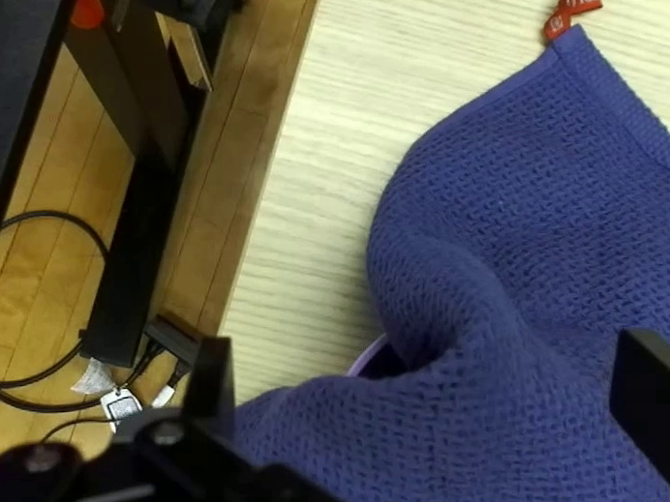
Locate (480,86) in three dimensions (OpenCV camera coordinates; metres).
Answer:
(0.065, -0.074, 0.325)

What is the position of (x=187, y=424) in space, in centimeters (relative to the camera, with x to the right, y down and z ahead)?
(-2.4, 2.8, 11.2)

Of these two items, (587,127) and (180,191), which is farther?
(180,191)

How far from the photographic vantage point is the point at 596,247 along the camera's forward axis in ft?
0.948

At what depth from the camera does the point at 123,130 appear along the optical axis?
80.3 centimetres

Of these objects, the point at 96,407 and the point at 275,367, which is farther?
the point at 96,407

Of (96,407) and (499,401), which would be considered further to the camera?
(96,407)

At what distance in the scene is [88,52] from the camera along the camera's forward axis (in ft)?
2.017

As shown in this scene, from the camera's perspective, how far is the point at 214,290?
1.021m

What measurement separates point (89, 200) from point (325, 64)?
0.789 metres

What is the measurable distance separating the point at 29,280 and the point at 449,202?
0.857 metres

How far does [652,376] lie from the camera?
0.141 m

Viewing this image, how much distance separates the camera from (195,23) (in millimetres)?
370

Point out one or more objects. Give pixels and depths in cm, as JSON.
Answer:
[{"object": "draped purple-blue woven cloth", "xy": [565, 317], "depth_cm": 27.5}]

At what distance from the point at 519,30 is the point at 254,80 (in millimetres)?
793

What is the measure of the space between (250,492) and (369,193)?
0.228m

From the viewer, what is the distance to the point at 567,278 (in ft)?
0.922

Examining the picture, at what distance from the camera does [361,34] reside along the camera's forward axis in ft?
1.063
